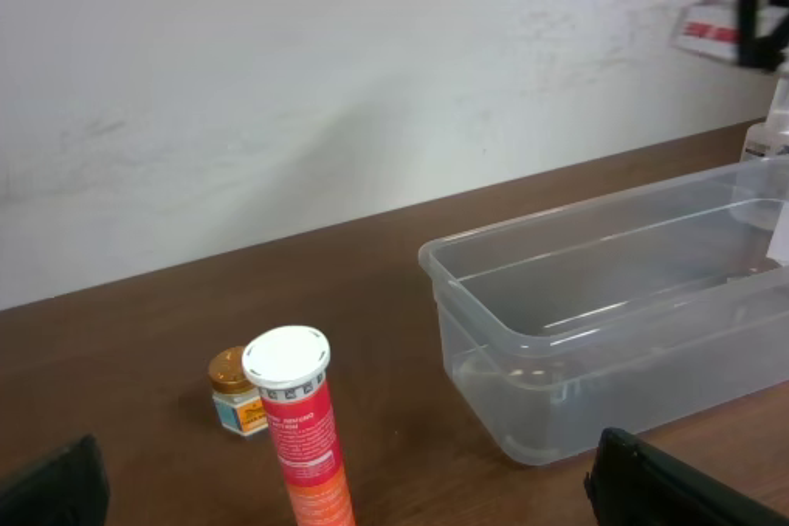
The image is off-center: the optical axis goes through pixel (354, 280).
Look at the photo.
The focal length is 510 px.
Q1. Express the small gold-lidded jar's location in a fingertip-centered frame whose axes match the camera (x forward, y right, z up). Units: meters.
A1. (0.237, -0.076, -0.042)

